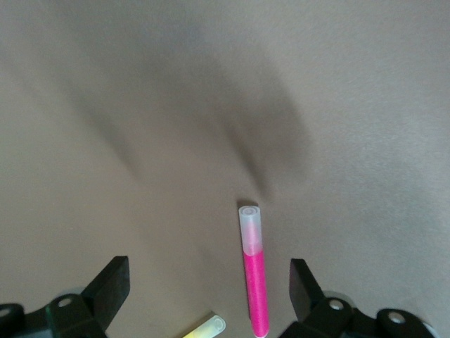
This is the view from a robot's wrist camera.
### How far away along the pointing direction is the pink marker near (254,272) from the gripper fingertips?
Close to 5.0 centimeters.

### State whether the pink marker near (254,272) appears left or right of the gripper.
Confirmed: right.

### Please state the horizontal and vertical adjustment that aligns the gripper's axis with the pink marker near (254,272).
Go 3.2 centimeters right and 2.2 centimeters down.

